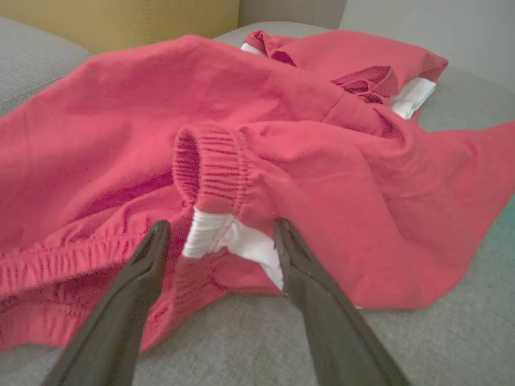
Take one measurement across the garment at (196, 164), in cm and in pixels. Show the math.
Physical size ≈ 12.9 cm
Edge pixels: (177, 39), (217, 299)
Apparent size = √((217 - 177)² + (299 - 39)²) = 263 px
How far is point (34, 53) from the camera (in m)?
0.410
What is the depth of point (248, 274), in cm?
12.0
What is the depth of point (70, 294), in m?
0.112
